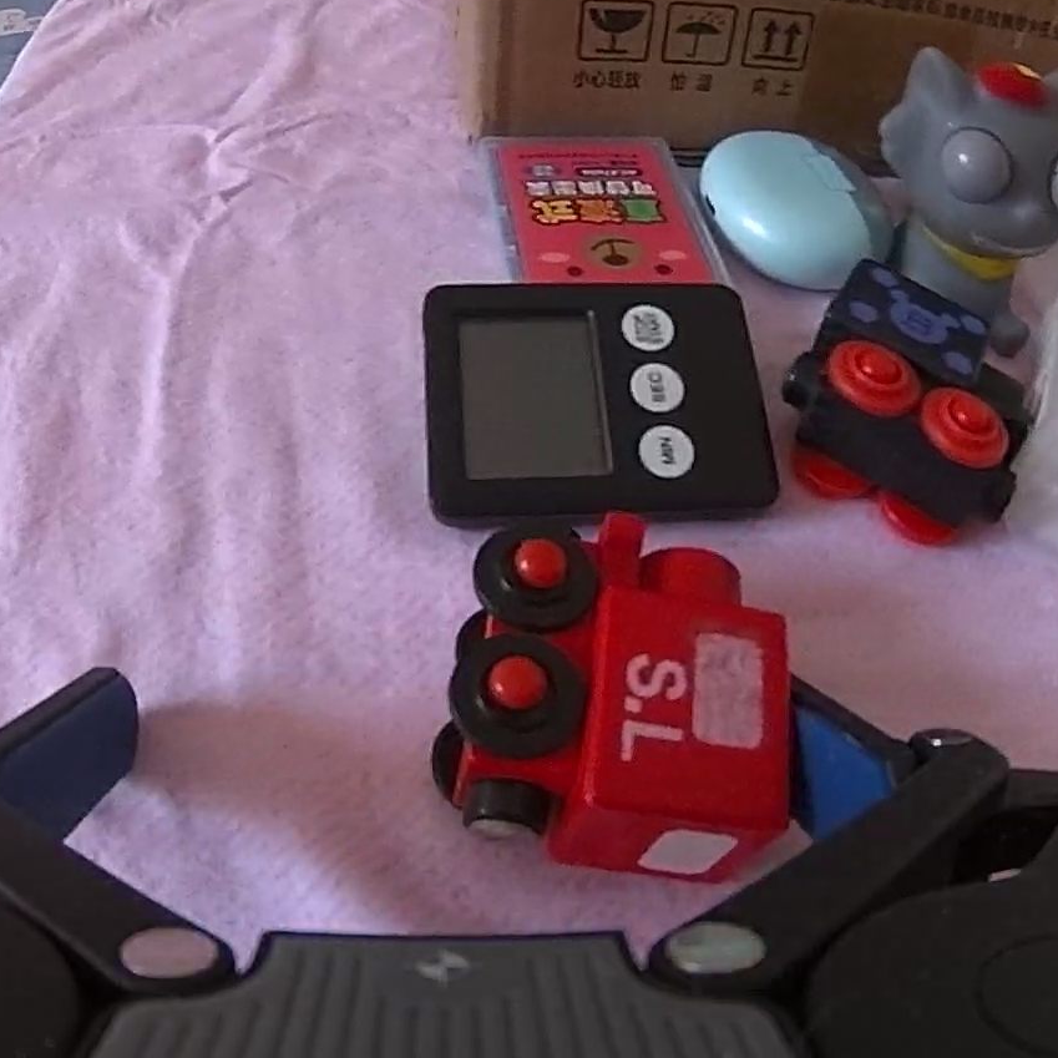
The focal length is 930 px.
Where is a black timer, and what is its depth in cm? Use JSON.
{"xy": [566, 401], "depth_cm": 18.1}
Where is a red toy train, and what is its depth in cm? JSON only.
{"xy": [622, 699], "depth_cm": 12.1}
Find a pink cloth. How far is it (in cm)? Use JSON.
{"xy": [123, 418], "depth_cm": 19.5}
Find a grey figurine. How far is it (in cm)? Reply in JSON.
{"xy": [982, 148], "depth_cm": 17.7}
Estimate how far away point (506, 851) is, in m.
0.14
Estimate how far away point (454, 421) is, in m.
0.18
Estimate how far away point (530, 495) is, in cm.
17.2
